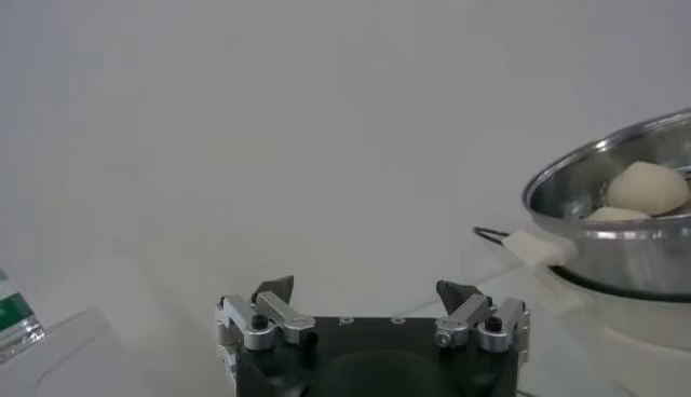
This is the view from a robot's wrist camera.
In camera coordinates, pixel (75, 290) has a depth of 0.72 m.
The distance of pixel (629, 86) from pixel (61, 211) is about 1.10 m.
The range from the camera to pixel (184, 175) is 0.67 m.
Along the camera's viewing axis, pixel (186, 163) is 0.67 m out.
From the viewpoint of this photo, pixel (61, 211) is 0.69 m away.
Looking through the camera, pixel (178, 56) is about 0.63 m away.
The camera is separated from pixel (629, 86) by 0.63 m.
